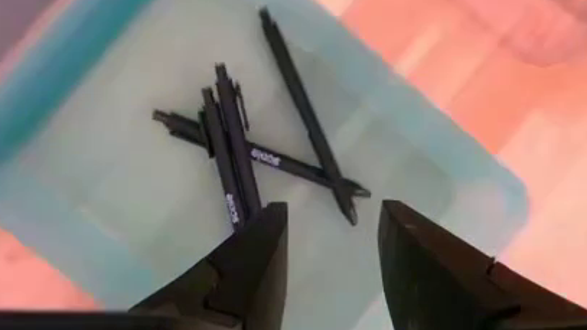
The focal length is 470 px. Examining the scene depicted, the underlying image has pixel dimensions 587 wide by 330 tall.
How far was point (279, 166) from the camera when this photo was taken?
297mm

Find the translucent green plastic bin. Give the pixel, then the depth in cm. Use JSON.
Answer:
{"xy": [75, 36], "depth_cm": 25.7}

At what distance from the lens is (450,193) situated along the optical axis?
315 millimetres

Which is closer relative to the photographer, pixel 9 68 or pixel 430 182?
pixel 9 68

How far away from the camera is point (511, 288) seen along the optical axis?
0.066 m

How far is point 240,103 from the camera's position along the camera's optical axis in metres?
0.293

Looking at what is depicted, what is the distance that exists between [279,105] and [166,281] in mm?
132

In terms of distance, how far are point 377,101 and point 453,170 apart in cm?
7.1

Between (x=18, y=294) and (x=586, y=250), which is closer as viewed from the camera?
(x=18, y=294)

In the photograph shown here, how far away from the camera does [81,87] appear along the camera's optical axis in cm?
28.1

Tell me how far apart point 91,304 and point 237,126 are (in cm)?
14.4

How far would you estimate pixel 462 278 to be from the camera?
0.225ft

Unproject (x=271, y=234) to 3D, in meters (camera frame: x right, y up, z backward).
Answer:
(-0.004, -0.012, -0.086)

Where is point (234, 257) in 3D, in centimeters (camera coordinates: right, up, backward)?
(-1.0, -1.5, -7.6)

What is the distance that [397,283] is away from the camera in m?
0.092

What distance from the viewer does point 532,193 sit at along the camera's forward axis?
323mm

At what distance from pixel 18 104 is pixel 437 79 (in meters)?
0.259
